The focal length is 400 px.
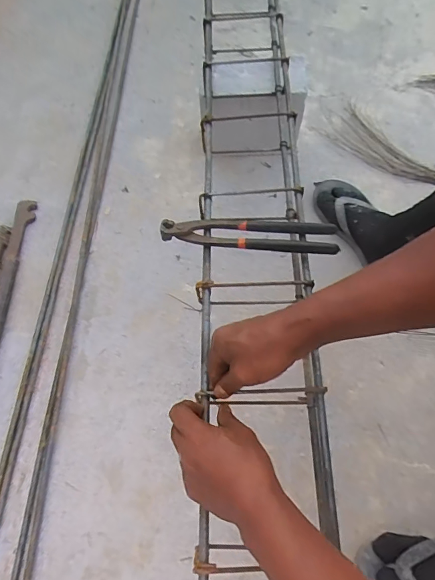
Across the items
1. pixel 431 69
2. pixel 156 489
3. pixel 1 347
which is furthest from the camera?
pixel 431 69

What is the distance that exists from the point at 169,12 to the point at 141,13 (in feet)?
0.27

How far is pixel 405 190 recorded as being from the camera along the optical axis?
2.810ft

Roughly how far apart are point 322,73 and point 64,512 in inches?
43.04

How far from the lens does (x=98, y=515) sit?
590 mm

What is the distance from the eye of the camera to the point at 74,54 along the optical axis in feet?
3.59

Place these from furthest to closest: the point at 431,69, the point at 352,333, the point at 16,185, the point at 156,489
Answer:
1. the point at 431,69
2. the point at 16,185
3. the point at 156,489
4. the point at 352,333

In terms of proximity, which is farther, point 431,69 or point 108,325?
point 431,69

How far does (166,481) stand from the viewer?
0.60m

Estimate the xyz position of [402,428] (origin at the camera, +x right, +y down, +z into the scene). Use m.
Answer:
(0.295, 0.220, 0.644)

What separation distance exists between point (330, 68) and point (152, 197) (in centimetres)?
59.1

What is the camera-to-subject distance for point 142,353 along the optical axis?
698mm

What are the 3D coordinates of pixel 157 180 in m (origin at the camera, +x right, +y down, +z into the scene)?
(-0.130, -0.238, 0.878)

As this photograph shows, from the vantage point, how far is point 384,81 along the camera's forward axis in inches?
39.57

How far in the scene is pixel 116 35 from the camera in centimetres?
109.3

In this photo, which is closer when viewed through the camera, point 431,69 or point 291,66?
point 291,66

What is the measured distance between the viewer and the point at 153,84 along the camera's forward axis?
1.01 metres

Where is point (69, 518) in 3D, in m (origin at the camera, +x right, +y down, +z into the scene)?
(-0.216, 0.331, 0.587)

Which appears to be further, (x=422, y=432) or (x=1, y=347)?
(x=1, y=347)

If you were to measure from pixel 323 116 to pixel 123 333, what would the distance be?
26.67 inches

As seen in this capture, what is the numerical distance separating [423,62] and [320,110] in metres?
0.35

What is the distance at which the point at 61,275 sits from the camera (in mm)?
764

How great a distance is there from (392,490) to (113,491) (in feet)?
1.37
